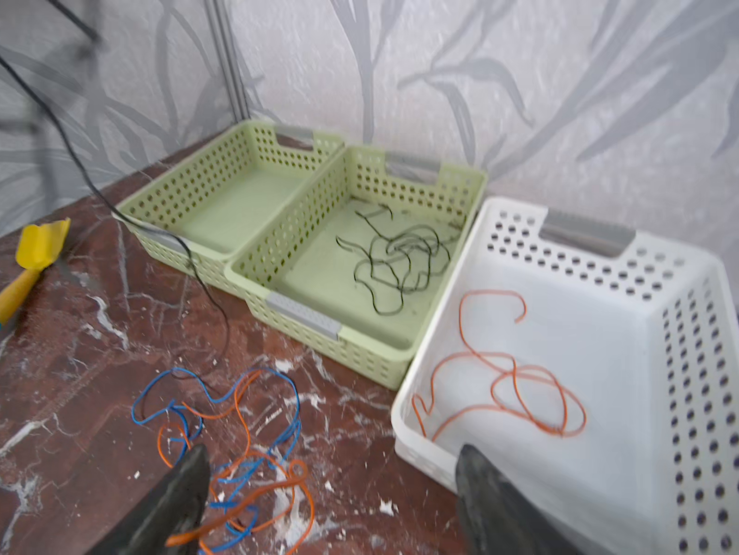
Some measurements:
The distance separating the white basket @ (688, 384) from the fingertips is 14 inches.
